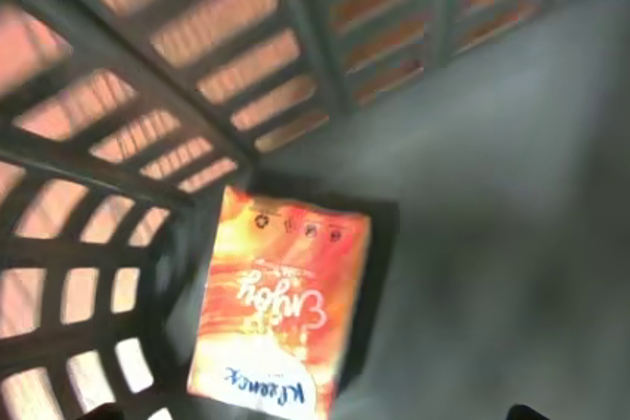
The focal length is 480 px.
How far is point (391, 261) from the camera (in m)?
0.186
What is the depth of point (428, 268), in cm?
18.4
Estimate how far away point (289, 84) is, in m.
0.141
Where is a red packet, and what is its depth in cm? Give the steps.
Pixel: (291, 246)
Edges: (256, 409), (299, 204)
Span in pixels = √((299 − 256)² + (409 − 204)²) = 209 px
Actual span ≈ 7.2 cm
Depth = focal length × actual span ÷ span in pixels = 480 × 7.2 ÷ 209 = 16.5 cm
